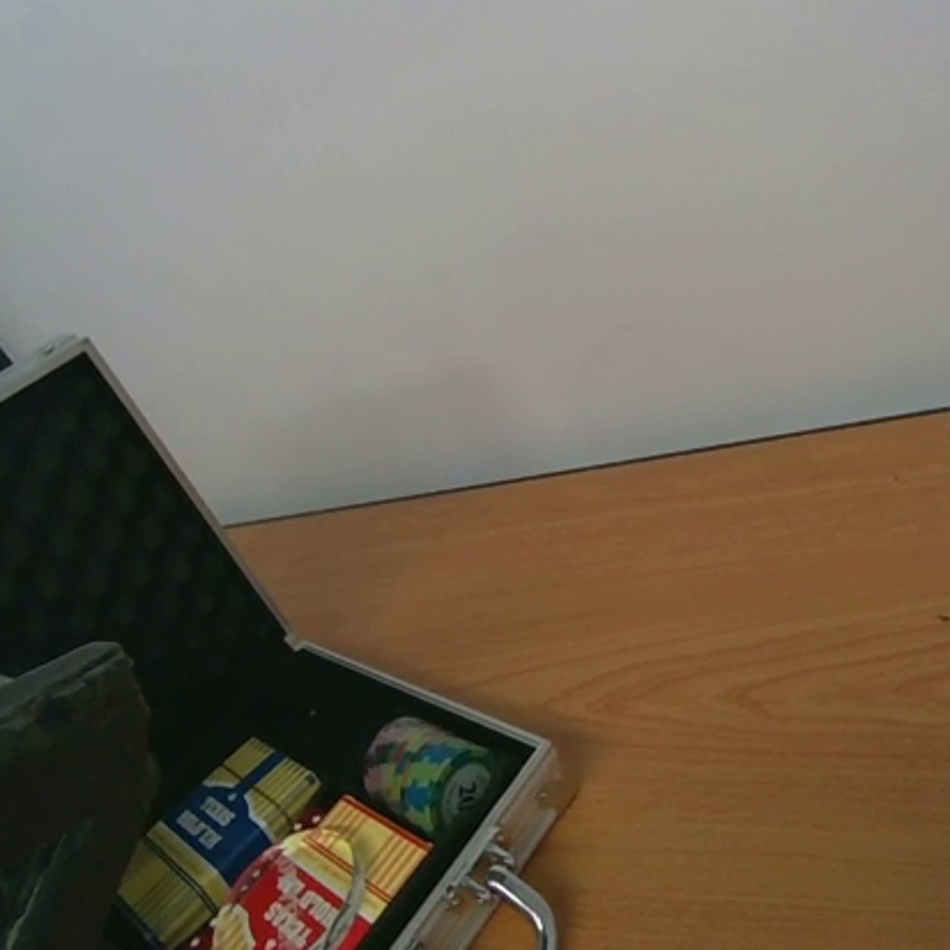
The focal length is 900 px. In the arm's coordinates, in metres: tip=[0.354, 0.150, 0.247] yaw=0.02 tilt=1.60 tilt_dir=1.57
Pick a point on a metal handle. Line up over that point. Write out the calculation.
Metal handle: pixel (504, 882)
Going straight down, the gripper lands: below the picture
Gap right in the picture: about -0.120 m
Gap up in the picture: about 0.153 m
Picture right, in the arm's axes = (cos(yaw), sin(yaw)) = (cos(0.02), sin(0.02)) = (1.000, 0.020)
Picture up, in the arm's axes = (-sin(yaw), cos(yaw)) = (-0.020, 1.000)
Move = gap right * picture right + gap up * picture up = -0.120 * (1.000, 0.020) + 0.153 * (-0.020, 1.000) = (-0.123, 0.151) m
Target = tip + move = (0.354, 0.150) + (-0.123, 0.151) = (0.231, 0.301) m
Distance to move = sqrt((-0.123)^2 + 0.151^2) = 0.195 m
Already lined up (within 0.02 m)? 0.195 >= 0.02, so no
